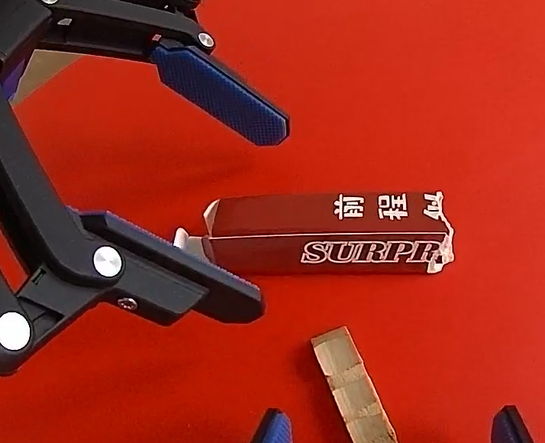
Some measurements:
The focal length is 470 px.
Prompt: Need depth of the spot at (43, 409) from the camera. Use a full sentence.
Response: The distance from the camera to the spot at (43, 409) is 0.155 meters.

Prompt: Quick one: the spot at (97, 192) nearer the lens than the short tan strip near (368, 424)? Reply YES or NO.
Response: NO

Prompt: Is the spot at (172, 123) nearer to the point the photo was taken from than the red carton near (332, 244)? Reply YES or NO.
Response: NO

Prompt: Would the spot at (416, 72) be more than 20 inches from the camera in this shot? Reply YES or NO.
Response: NO

